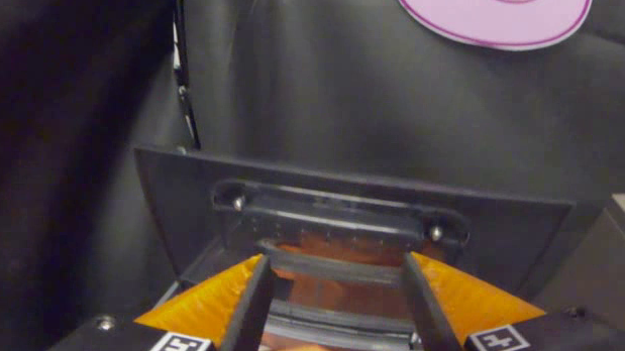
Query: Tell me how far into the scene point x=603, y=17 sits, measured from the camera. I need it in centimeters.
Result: Close to 23.7cm.
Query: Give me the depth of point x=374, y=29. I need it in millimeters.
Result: Somewhere near 363mm.
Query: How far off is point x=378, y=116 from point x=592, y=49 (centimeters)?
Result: Straight line: 31.1cm.
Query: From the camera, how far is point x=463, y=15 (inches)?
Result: 12.3in, roughly.
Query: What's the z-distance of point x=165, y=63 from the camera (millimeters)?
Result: Estimated at 364mm.
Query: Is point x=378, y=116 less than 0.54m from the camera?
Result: Yes.
